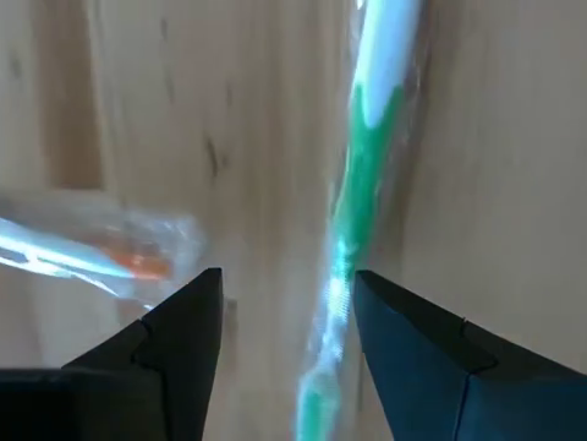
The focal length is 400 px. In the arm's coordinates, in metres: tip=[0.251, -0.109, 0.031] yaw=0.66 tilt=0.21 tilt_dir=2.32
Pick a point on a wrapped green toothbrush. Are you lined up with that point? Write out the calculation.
Wrapped green toothbrush: pixel (351, 233)
Where the gripper would land: (281, 270)
Offset right in the picture ≈ 0.022 m
Offset up in the picture ≈ 0.013 m
Picture right, in the arm's axes = (cos(yaw), sin(yaw)) = (cos(0.66), sin(0.66)) = (0.790, 0.613)
Picture up, in the arm's axes = (-sin(yaw), cos(yaw)) = (-0.613, 0.790)
Move = offset right × picture right + offset up × picture up = 0.022 × (0.790, 0.613) + 0.013 × (-0.613, 0.790) = (0.009, 0.024) m
Goal = tip + move = (0.251, -0.109) + (0.009, 0.024) = (0.260, -0.085) m
Distance to move = √(0.009² + 0.024²) = 0.026 m
Lined up (within 0.02 m)? 0.026 ≥ 0.02, so no
